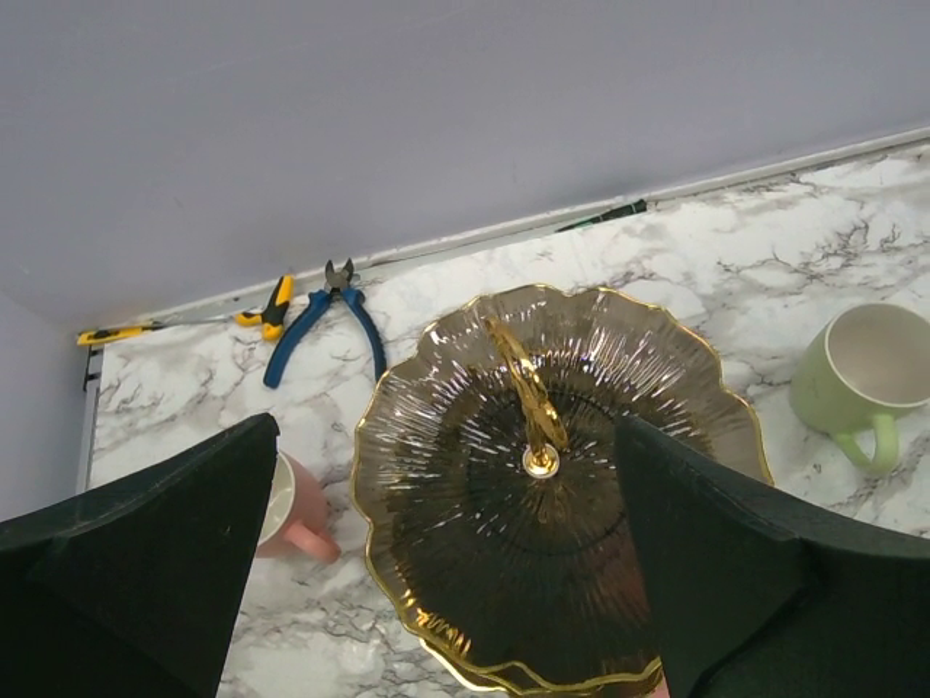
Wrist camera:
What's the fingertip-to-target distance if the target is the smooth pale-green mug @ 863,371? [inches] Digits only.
17.1
